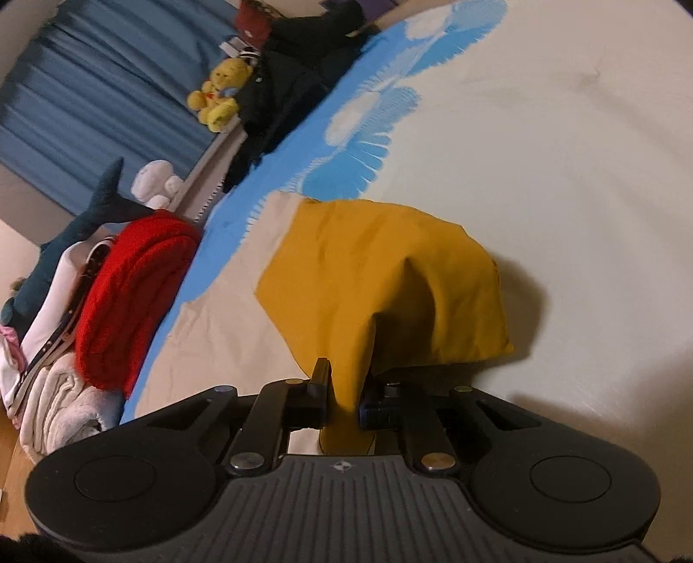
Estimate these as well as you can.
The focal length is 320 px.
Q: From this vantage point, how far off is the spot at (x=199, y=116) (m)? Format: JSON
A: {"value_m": 1.24}
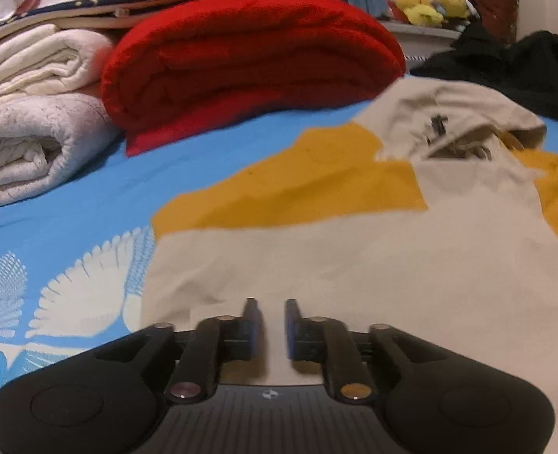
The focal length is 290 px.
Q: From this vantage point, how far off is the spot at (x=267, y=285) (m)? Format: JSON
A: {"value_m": 0.17}
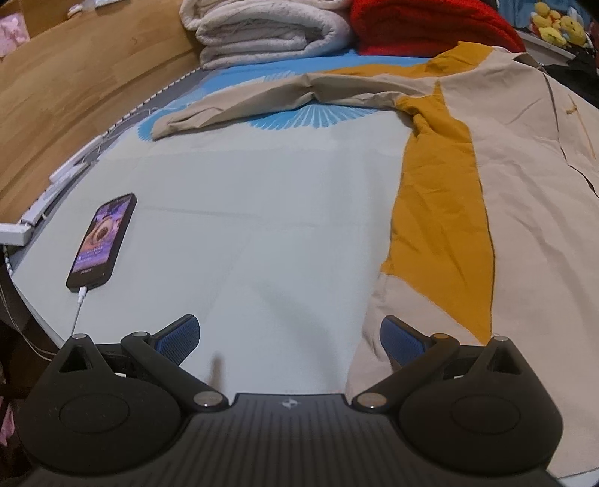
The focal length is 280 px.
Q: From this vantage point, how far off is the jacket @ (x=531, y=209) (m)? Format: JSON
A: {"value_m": 0.20}
